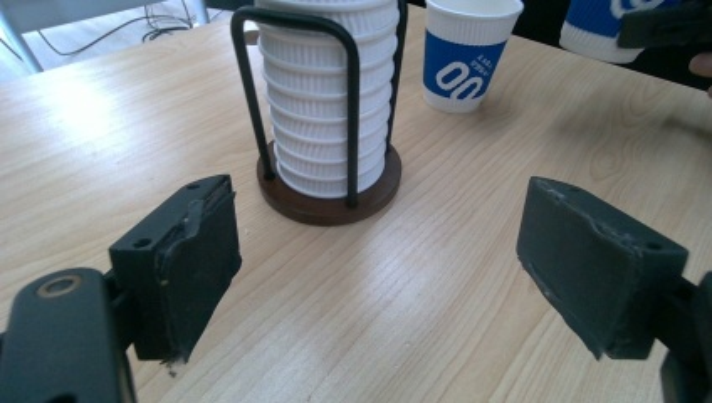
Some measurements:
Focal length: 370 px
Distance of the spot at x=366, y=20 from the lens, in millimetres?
It's 174 millimetres away.
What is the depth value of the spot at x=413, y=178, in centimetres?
28.1 centimetres from the camera.
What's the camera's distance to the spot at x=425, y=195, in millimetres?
Close to 269 millimetres.
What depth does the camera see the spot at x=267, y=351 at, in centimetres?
About 18.6 centimetres from the camera.
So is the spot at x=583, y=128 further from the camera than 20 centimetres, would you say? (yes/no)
yes
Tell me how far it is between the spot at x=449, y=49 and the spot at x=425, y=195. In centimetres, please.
~13.0 centimetres
